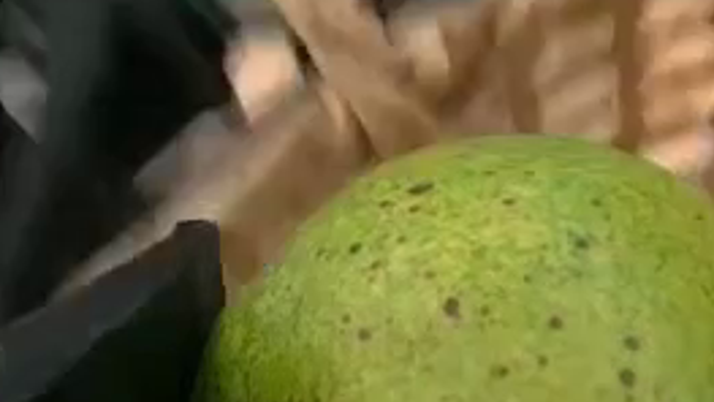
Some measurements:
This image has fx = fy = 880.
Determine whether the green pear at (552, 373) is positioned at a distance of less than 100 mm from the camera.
Yes
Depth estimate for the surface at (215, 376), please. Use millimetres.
About 90 mm
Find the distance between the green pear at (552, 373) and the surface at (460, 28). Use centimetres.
About 9.1 cm
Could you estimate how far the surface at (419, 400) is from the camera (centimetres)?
About 7.2 cm
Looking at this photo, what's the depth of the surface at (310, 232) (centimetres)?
About 8.9 cm
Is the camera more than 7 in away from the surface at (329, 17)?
No
